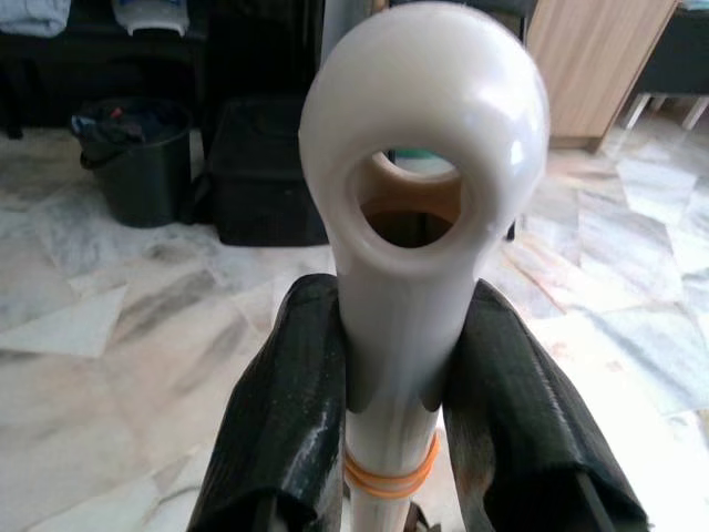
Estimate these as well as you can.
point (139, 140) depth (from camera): 105.5 cm
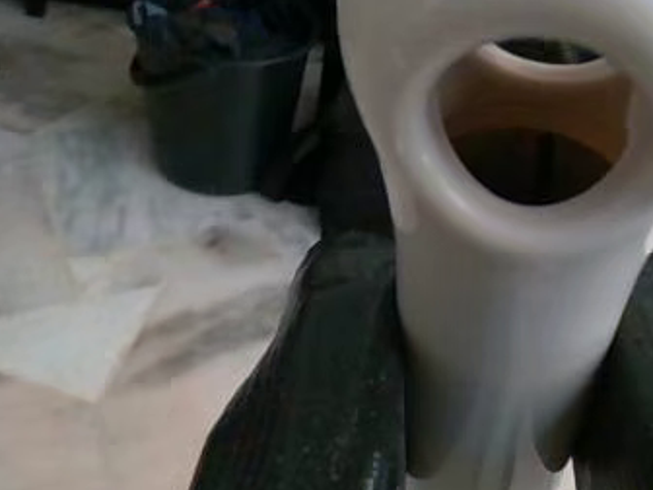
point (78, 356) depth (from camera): 102.9 cm
